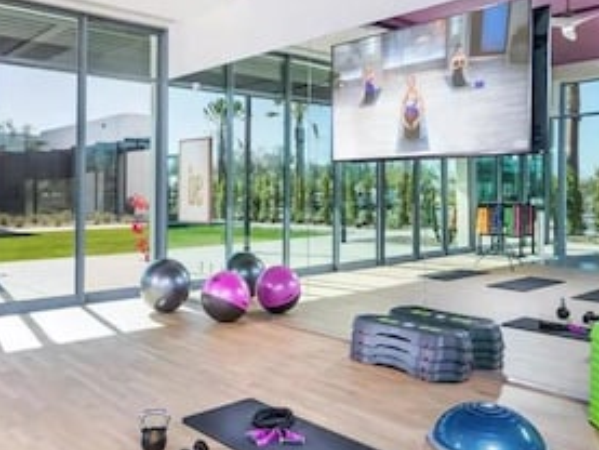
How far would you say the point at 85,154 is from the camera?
712 centimetres

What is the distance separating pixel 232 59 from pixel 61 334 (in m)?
3.39

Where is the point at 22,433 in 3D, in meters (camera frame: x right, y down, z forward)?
(-1.63, 1.20, 3.75)

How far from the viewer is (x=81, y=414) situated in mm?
4072

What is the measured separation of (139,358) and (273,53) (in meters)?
3.55

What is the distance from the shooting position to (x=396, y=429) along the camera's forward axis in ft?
13.3

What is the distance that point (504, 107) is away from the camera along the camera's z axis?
494cm

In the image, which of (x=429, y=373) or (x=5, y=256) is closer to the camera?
(x=429, y=373)

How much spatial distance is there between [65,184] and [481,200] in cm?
449

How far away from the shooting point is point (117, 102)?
7.43 metres

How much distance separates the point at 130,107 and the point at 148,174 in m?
0.88

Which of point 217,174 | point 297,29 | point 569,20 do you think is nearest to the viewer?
point 569,20

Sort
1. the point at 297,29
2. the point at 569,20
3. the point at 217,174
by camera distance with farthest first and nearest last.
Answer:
the point at 217,174
the point at 297,29
the point at 569,20

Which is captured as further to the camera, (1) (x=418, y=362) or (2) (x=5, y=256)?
(2) (x=5, y=256)

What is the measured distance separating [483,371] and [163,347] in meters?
2.61

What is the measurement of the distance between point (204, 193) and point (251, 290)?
5.21ft

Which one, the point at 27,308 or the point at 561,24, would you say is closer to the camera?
the point at 561,24

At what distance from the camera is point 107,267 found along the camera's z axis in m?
7.65

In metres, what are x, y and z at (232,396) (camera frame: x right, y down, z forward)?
(-0.48, 1.13, 4.47)

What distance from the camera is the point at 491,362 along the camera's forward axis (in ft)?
17.5

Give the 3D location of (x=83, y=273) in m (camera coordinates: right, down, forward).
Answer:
(-2.52, 0.55, 7.26)

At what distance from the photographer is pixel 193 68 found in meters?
7.42

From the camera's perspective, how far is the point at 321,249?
815 centimetres
